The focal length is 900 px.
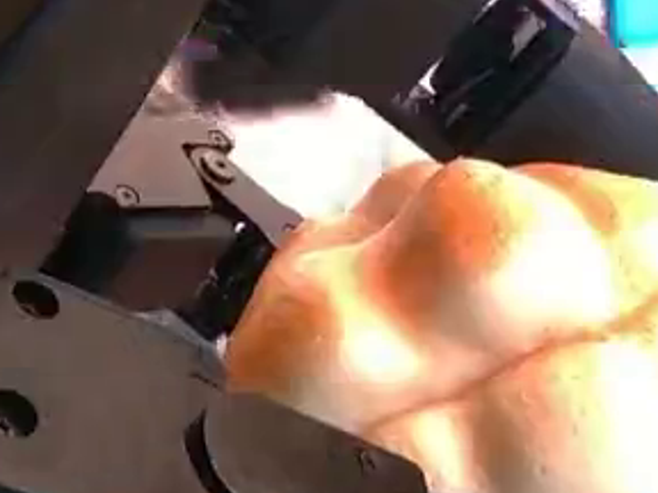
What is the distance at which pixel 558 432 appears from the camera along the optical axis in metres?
0.096

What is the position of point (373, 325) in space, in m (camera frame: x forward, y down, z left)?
(0.103, 0.009, -0.005)

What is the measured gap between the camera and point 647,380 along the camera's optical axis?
0.099m

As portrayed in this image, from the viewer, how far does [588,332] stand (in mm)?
102

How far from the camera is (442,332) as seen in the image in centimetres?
10.2

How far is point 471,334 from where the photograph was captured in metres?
0.101

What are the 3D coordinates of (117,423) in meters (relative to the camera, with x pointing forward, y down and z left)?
(0.066, 0.013, 0.016)

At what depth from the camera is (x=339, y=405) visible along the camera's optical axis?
10.2 centimetres

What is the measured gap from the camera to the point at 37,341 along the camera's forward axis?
0.215 feet

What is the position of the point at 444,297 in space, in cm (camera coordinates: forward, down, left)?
(10.2, 0.6, -1.3)

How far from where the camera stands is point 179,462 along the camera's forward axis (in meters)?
0.068

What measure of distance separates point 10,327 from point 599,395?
61 millimetres

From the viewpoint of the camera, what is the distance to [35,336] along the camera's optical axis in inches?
2.59
